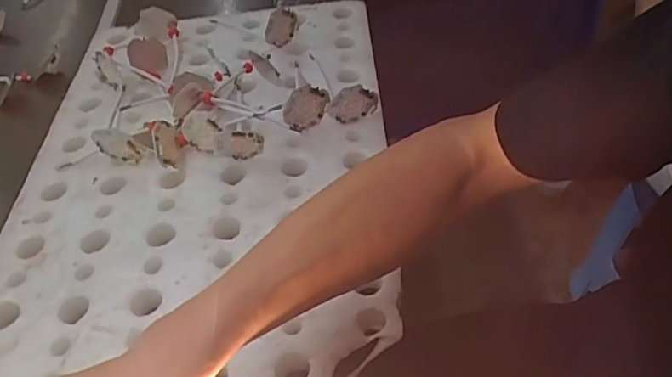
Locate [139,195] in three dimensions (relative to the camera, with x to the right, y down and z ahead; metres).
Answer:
(-0.187, 0.007, 0.535)

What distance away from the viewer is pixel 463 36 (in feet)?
3.249

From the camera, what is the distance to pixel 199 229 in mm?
500

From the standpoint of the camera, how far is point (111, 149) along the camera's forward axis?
0.553 metres

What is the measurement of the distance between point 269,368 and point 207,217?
159 mm

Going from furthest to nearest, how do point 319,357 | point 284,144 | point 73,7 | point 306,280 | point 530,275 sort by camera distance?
point 530,275
point 73,7
point 284,144
point 319,357
point 306,280

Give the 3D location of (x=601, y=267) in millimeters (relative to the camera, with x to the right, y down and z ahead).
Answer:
(529, 157, 1119)

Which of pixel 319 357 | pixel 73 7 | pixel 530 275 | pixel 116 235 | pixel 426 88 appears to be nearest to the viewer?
pixel 319 357

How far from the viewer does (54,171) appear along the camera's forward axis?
56.4 cm

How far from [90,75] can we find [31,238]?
21.3 cm

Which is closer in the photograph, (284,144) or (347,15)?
(284,144)

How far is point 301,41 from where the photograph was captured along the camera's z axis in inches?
27.19

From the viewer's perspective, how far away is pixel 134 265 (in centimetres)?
48.2

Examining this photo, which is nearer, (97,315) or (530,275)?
(97,315)

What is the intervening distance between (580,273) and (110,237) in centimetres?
97.2

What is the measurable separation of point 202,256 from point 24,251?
16.5 cm

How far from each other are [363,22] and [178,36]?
257 mm

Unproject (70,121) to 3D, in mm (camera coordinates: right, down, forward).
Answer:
(-290, -73, 613)

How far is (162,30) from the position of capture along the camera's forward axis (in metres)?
0.677

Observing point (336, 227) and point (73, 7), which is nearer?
point (336, 227)

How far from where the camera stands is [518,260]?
52.78 inches

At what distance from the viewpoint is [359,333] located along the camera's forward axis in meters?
0.435

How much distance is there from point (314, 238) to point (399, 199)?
0.195 ft
